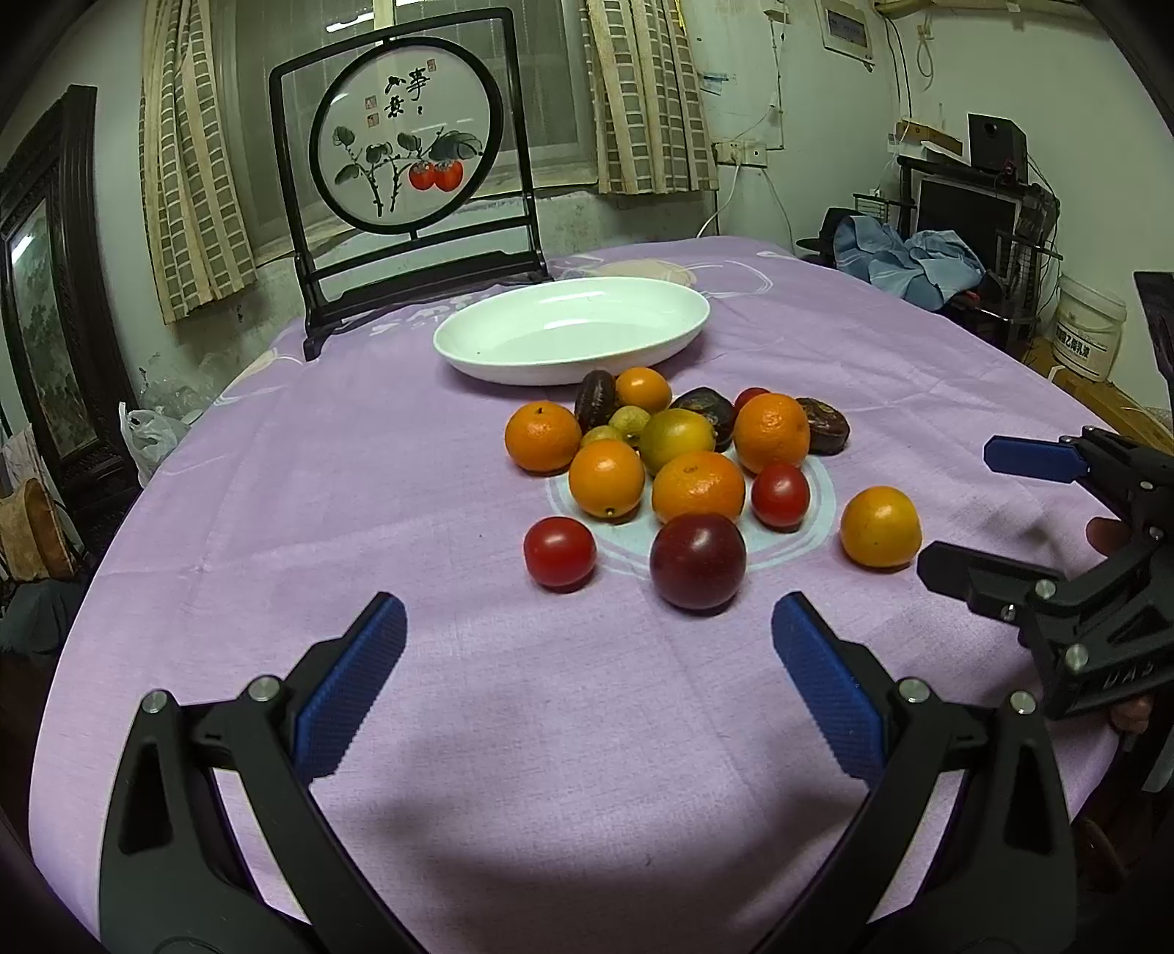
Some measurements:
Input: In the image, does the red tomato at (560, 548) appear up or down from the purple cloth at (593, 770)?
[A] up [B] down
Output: [A]
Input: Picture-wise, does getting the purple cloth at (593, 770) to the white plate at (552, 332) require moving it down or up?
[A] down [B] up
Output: [B]
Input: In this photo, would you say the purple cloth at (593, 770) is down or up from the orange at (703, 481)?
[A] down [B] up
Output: [A]
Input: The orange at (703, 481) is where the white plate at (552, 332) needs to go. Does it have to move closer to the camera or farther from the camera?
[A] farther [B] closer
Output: [B]
